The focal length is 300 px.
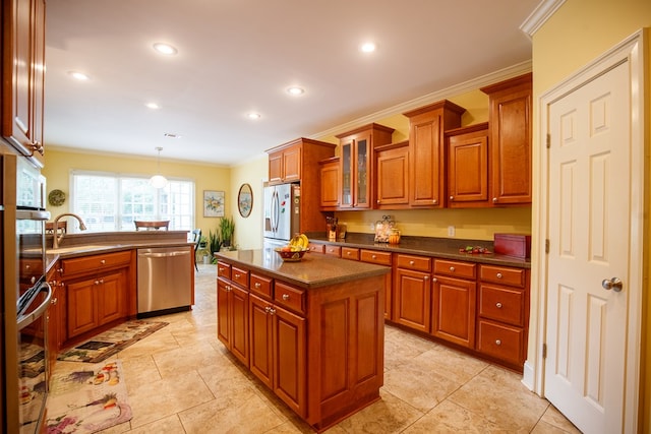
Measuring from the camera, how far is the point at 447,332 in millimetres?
2783

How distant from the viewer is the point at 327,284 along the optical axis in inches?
64.6

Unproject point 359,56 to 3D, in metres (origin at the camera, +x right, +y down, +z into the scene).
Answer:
(0.30, -1.43, 2.64)

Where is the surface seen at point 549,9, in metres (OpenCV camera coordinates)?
(1.49, -1.38, 1.96)

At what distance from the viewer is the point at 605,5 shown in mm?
1566

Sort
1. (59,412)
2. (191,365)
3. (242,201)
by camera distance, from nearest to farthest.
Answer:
(59,412), (191,365), (242,201)

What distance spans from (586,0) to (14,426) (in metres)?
3.26

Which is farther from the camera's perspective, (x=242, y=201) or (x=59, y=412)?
(x=242, y=201)

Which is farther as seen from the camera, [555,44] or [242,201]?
[242,201]

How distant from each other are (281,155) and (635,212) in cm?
431

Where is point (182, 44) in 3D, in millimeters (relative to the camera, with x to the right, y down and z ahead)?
(-1186, -1436, 2455)

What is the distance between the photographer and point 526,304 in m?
2.28

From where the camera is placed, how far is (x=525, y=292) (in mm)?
2283

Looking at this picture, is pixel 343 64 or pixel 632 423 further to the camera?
pixel 343 64

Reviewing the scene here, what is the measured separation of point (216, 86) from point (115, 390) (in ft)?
9.68

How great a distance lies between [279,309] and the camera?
183 cm

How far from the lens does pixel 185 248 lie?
3.74 m

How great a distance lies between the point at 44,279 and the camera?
1606mm

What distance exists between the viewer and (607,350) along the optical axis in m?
1.53

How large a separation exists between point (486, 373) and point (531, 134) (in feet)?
6.42

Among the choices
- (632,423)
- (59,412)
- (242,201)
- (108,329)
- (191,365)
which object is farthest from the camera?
(242,201)

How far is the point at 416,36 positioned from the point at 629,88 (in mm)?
1433

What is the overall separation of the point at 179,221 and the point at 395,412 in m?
6.92
